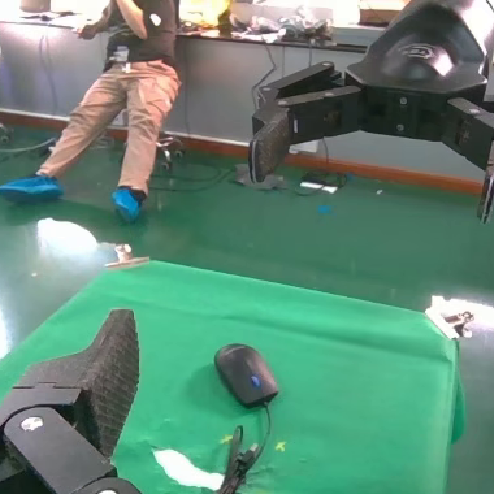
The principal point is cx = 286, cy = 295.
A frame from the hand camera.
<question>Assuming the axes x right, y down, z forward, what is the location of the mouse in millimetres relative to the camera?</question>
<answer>[-46, 103, 702]</answer>
